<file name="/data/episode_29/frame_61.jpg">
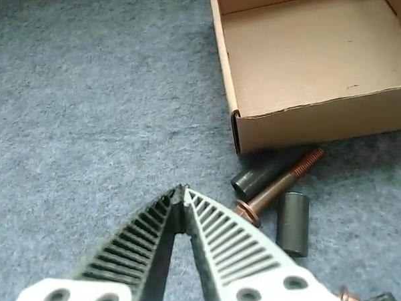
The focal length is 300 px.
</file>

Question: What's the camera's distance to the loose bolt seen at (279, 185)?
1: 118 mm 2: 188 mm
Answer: 2

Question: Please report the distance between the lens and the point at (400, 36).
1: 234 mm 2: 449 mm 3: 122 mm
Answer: 1

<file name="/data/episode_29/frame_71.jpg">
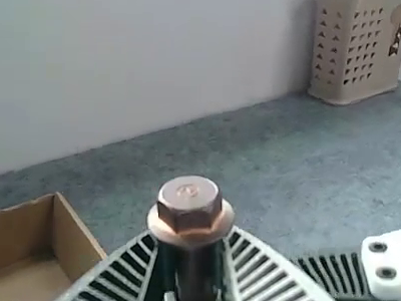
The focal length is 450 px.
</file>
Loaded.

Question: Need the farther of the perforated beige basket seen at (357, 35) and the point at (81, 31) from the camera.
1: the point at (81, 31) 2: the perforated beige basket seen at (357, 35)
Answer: 2

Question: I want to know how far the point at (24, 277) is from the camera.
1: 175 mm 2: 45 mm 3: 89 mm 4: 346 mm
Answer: 4

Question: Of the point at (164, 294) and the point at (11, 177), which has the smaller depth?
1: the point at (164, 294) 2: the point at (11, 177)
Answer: 1

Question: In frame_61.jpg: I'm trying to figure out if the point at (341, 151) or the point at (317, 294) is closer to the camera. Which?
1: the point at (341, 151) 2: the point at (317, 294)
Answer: 2

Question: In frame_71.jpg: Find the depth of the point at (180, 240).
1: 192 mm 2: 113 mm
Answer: 2

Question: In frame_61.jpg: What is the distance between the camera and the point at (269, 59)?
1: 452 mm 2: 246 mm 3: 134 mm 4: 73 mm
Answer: 2

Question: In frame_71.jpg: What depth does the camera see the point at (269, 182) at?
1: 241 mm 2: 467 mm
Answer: 2

